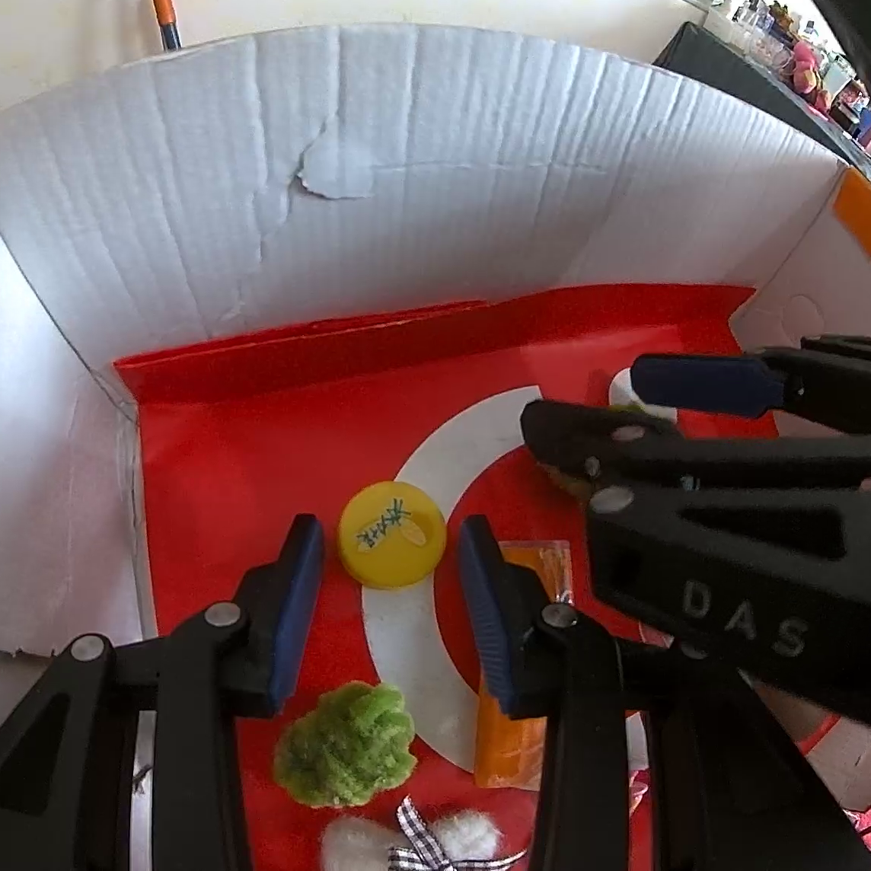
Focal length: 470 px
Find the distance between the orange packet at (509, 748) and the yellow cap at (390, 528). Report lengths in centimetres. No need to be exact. roughly 7 cm
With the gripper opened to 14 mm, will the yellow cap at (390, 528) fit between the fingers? No
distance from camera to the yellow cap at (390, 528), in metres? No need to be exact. Roughly 0.12 m from the viewpoint.
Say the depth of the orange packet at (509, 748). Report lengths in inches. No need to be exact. Its depth is about 4 in.
